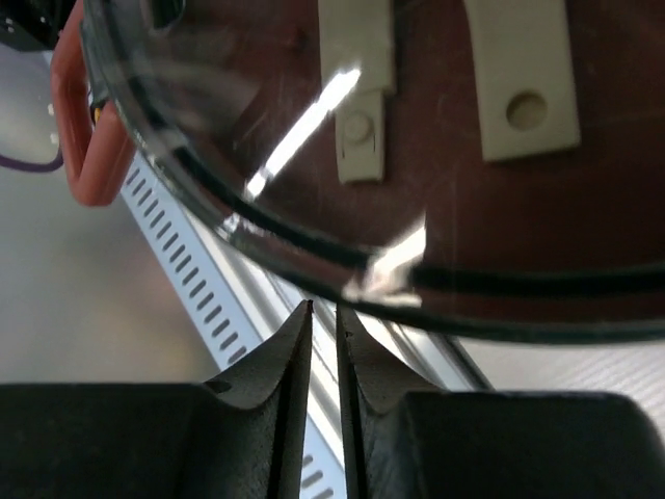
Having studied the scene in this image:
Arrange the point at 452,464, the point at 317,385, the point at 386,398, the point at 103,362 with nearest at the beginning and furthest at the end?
1. the point at 452,464
2. the point at 386,398
3. the point at 317,385
4. the point at 103,362

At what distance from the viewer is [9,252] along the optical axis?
1.248 feet

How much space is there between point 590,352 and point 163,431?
0.689ft

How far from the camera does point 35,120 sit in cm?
37.8

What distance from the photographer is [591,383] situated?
0.618ft

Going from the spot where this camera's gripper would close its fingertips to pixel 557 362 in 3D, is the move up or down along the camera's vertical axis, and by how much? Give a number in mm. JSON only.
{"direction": "down", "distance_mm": 32}

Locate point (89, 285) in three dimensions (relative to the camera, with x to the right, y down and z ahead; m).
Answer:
(-0.204, 0.027, 0.339)

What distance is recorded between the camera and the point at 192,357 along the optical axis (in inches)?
11.42

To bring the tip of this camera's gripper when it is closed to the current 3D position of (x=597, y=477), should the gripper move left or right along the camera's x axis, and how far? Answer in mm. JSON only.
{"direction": "right", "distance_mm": 23}

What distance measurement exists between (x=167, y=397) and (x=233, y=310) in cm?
24.7

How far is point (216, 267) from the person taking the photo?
0.920 feet

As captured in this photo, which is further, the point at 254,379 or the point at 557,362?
the point at 557,362

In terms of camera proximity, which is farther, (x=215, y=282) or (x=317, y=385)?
(x=215, y=282)

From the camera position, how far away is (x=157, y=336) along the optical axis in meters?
0.306

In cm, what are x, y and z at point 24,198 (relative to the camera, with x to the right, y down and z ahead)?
(-29.0, -5.2, 37.9)

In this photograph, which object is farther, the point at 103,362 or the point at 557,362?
the point at 103,362

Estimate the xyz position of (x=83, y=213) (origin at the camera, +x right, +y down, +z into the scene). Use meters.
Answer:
(-0.215, -0.034, 0.348)

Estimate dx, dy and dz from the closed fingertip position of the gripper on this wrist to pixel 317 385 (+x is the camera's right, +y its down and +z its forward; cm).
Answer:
(-0.5, 5.9, 9.5)

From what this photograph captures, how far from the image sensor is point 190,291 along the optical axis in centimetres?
29.0

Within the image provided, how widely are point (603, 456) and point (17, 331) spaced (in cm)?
45.9

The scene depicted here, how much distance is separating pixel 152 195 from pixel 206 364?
0.432ft

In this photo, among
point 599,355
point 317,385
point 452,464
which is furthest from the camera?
point 317,385

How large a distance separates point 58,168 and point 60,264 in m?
0.087

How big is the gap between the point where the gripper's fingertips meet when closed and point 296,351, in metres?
0.049

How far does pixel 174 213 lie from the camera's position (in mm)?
297

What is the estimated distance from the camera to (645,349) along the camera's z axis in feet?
0.592

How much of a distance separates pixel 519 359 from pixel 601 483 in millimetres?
190
